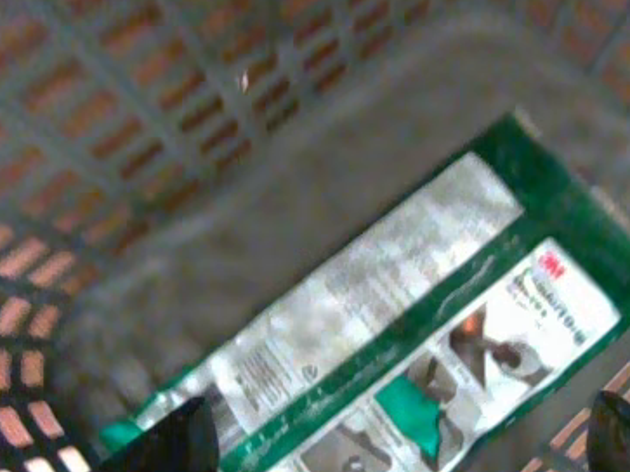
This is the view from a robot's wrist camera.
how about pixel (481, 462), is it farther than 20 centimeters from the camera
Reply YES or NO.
YES

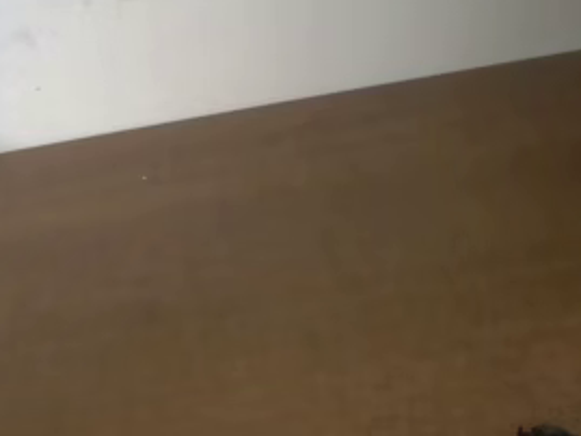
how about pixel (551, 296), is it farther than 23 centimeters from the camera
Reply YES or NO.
YES

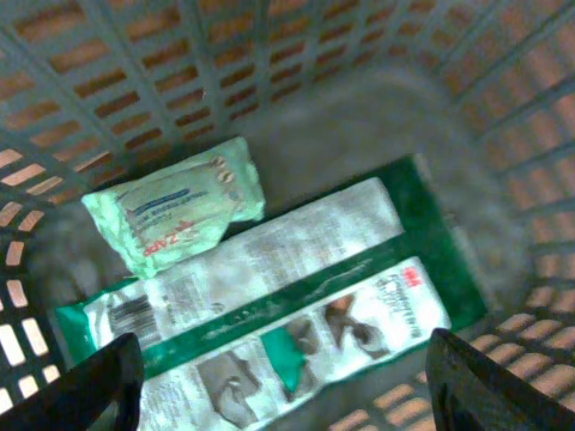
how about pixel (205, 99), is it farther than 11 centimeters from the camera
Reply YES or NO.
YES

